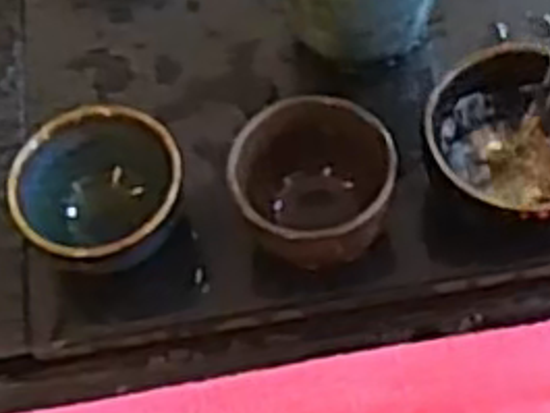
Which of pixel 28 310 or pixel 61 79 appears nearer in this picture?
pixel 28 310

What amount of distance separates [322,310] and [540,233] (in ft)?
0.325

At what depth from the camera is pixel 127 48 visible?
1.765 ft

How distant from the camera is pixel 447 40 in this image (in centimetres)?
52.3

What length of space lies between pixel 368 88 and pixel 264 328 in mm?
113

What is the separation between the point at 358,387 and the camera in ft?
1.401

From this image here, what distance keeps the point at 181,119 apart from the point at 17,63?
0.082m

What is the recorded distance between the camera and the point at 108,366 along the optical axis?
1.561 ft

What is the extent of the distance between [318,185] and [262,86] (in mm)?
66

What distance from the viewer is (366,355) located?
432 mm

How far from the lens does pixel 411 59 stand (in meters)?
0.519

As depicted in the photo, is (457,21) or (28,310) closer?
(28,310)

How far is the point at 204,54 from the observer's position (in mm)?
530

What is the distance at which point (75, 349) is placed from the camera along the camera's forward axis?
18.68 inches

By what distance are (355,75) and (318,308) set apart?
0.106 m

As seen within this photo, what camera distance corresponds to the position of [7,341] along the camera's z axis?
477 mm

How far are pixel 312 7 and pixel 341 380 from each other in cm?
15.1

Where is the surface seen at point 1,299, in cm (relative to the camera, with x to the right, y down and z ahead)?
(-10.6, 3.6, 48.3)

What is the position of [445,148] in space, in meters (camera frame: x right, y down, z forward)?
(0.065, -0.022, 0.466)

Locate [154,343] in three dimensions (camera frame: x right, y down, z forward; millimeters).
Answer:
(-45, 52, 471)
